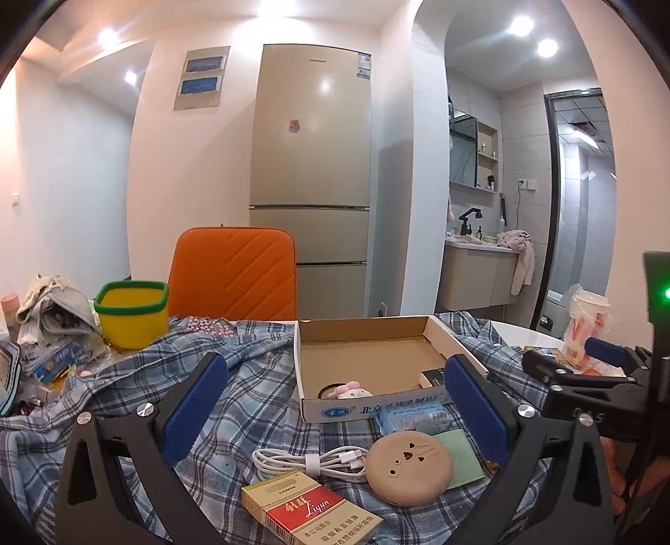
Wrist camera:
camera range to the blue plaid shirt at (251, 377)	0.322 meters
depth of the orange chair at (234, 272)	0.582 meters
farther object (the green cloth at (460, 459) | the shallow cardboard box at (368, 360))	the shallow cardboard box
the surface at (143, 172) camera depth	1.216 meters
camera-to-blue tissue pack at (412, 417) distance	0.233 meters
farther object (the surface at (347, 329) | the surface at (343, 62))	the surface at (343, 62)
